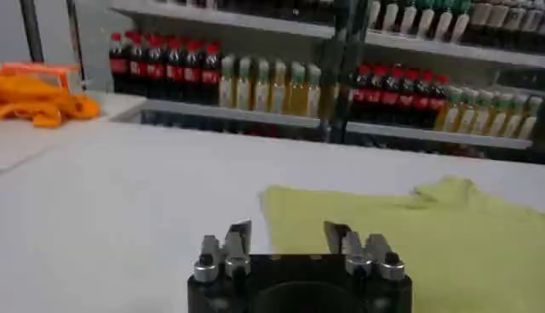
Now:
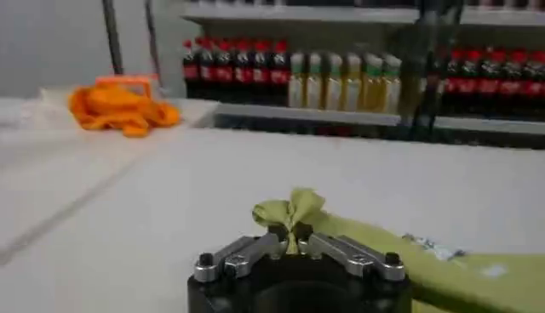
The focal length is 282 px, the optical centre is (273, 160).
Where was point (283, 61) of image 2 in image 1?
[214, 63]
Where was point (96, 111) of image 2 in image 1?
[2, 99]
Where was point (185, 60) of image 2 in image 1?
[111, 54]
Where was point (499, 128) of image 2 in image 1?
[398, 133]
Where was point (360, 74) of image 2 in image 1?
[285, 80]
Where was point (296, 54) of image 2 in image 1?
[227, 56]
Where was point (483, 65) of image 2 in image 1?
[387, 80]
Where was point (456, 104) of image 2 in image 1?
[364, 111]
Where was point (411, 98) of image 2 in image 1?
[327, 104]
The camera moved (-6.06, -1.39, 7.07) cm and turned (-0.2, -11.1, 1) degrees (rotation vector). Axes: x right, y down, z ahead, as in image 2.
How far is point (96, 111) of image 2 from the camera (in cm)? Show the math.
In image 1: (2, 99)
Lens distortion: small
With the camera's turn undone = (2, 99) rotated by (0.2, 11.1, -1) degrees = (91, 110)
Shift in x = 91 - 96 = -5 px, too small to triangulate
Depth by eye ≈ 65.1 cm
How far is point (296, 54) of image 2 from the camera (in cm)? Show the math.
In image 1: (227, 56)
Lens distortion: small
With the camera's turn undone = (227, 56) rotated by (0.2, 11.1, -1) degrees = (280, 57)
Shift in x = 280 - 296 = -16 px
Pixels from centre = 280 - 273 = 7 px
Depth = (focal length * move right - pixels from centre * move ahead) / shift = (282 * (-6.06) - 7 * 7.07) / (-16) = (-1708.92 - 49.49) / (-16) = -1758.41 / (-16) = 109.9 cm
